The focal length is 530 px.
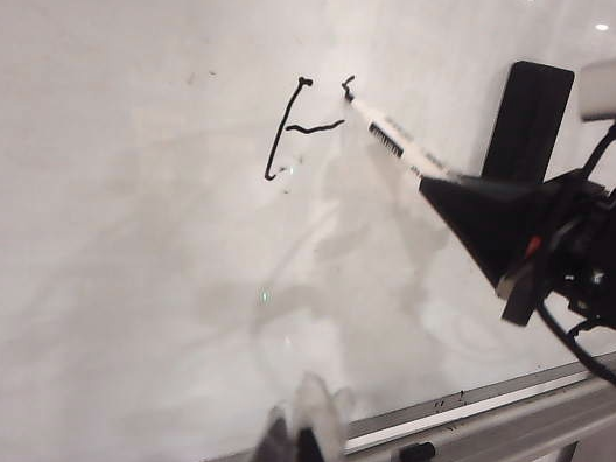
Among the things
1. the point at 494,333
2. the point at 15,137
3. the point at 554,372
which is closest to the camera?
the point at 15,137

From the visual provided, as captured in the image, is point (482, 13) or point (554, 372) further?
point (554, 372)

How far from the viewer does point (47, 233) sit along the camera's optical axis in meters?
0.281

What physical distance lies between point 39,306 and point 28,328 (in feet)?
0.044

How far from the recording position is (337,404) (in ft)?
1.491

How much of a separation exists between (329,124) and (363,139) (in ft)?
0.103

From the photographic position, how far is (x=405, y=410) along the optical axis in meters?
0.511

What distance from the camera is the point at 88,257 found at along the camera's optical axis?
0.296 metres

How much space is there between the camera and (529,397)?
631 millimetres

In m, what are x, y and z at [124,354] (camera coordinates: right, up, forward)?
(-0.111, -0.074, 0.330)

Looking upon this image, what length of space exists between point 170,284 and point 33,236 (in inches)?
3.17

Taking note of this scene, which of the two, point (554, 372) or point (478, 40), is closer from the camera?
point (478, 40)

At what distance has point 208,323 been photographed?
1.159 ft

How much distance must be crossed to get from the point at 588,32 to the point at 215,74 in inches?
13.58

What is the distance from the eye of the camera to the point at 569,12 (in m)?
0.427

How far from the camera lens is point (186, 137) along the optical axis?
299 mm

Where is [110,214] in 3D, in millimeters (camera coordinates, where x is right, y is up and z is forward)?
(-106, 9, 293)

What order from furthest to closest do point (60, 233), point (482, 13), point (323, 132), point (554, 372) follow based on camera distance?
point (554, 372), point (482, 13), point (323, 132), point (60, 233)

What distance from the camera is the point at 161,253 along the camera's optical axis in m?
0.318

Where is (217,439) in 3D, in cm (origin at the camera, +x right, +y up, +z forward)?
(-6.6, -15.3, 39.7)

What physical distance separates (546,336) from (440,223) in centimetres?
27.5

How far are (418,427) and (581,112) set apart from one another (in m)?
0.383

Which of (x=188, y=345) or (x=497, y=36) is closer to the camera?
(x=188, y=345)
